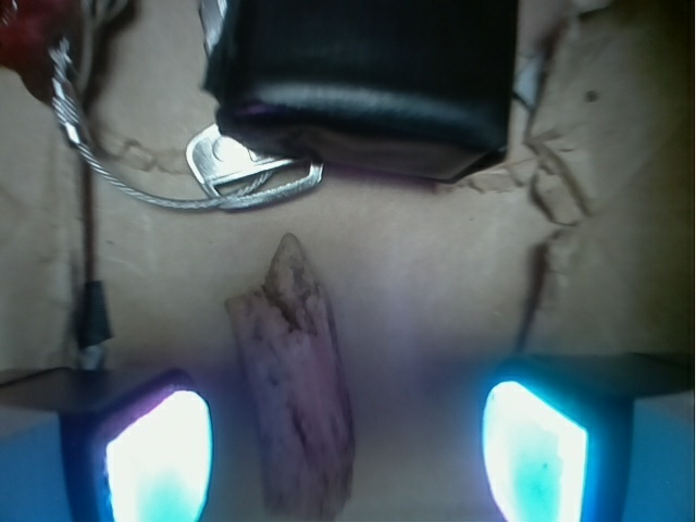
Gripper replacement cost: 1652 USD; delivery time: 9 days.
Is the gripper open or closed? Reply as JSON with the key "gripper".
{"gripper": "open"}
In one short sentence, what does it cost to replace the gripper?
Replacing the gripper costs 1652 USD.
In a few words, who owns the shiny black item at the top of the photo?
Can't tell from the photo.
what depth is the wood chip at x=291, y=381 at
7.6 cm.
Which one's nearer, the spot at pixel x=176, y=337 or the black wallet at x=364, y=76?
The black wallet at x=364, y=76.
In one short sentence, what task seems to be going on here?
The gripper seems to be about to pick something up from among the items on the brown surface.
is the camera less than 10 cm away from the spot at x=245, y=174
Yes.
